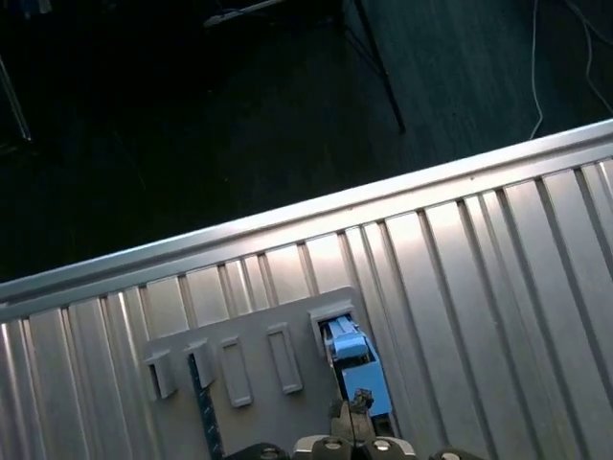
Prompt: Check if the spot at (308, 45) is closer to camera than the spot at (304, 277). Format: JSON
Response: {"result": false}

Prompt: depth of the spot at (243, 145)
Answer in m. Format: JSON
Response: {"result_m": 1.17}

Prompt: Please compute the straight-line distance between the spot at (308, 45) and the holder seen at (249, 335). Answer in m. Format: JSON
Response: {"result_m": 1.10}

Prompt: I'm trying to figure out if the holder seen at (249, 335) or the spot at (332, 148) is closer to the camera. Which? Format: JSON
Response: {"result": "holder seen at (249, 335)"}

